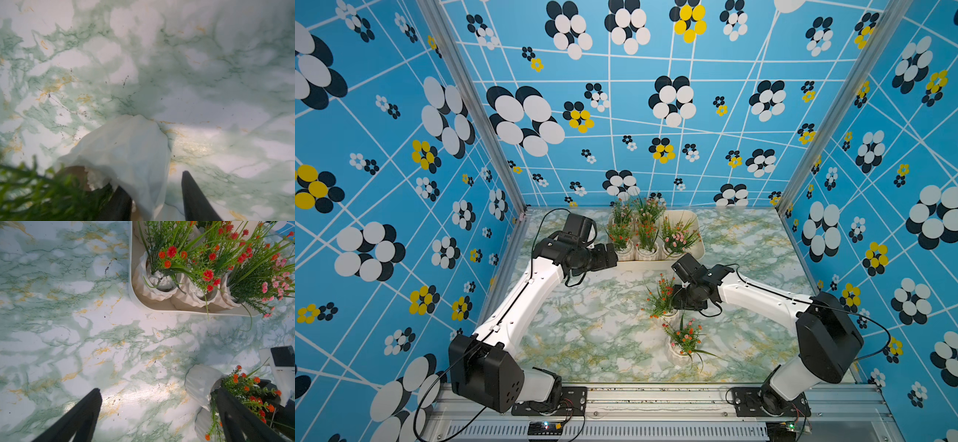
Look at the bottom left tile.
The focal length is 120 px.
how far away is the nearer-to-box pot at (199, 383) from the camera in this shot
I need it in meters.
0.285 meters.
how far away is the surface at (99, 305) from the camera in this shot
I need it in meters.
0.264 meters.
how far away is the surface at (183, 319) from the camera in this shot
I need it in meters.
0.326 meters.
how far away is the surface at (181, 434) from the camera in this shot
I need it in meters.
0.331 meters.
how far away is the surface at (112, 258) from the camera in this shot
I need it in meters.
0.267 meters.
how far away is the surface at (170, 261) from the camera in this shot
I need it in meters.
0.142 meters.
